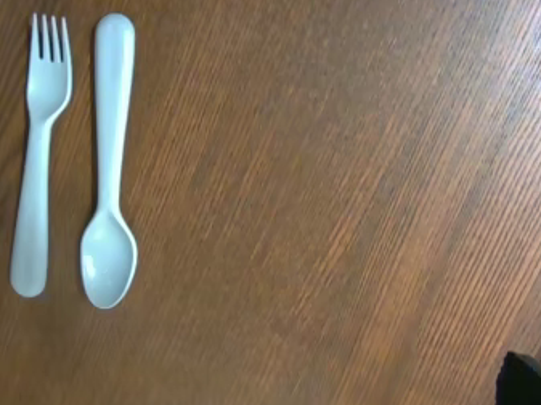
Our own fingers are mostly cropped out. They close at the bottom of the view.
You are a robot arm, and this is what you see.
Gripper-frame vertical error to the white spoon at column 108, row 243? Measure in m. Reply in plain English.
It's 0.076 m down in the gripper's frame.
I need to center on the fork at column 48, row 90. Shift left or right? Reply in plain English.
That's left.
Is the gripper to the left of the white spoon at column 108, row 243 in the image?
no
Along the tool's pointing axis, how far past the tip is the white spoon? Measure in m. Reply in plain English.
0.185 m along the approach axis.
